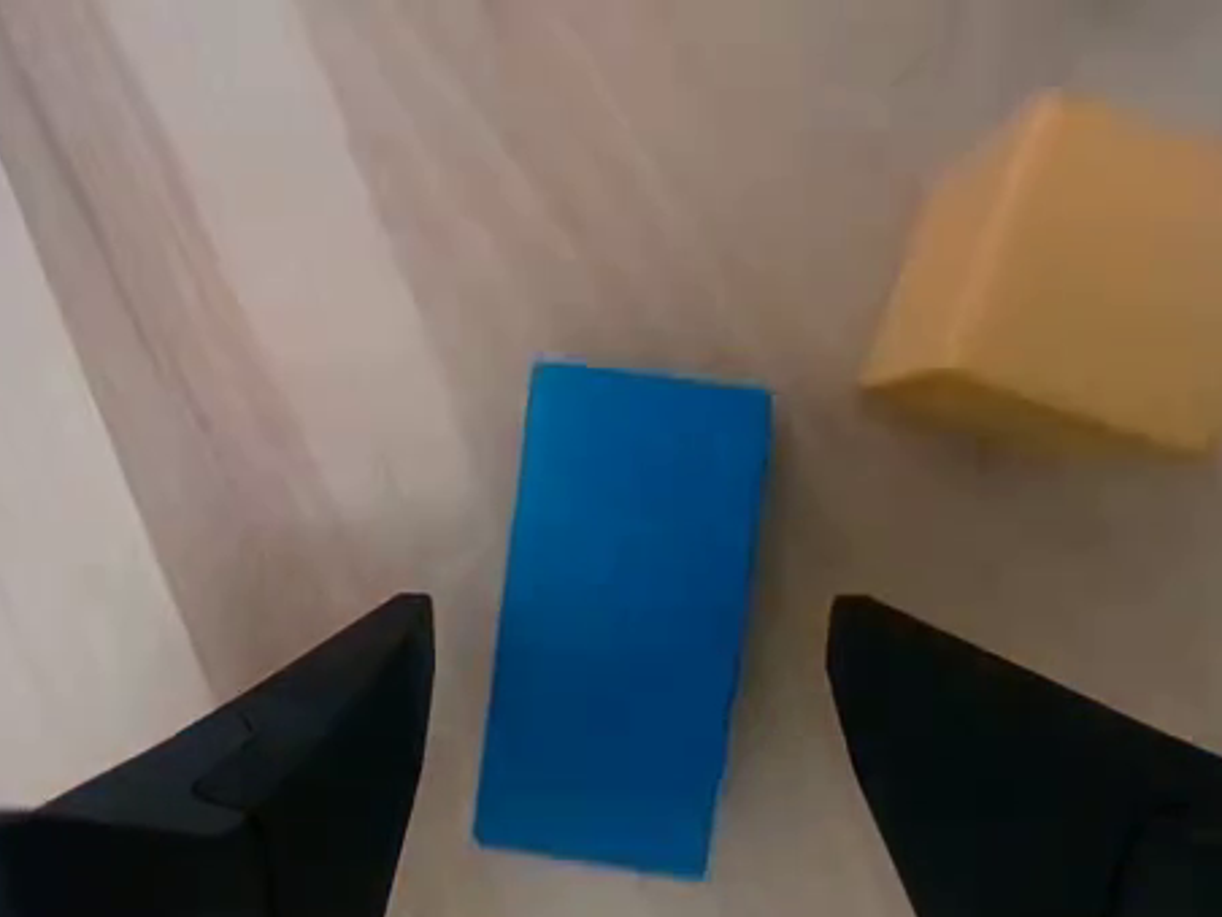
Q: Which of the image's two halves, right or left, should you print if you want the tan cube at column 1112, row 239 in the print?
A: right
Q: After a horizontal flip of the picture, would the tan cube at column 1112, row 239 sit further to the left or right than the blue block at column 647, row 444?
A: left
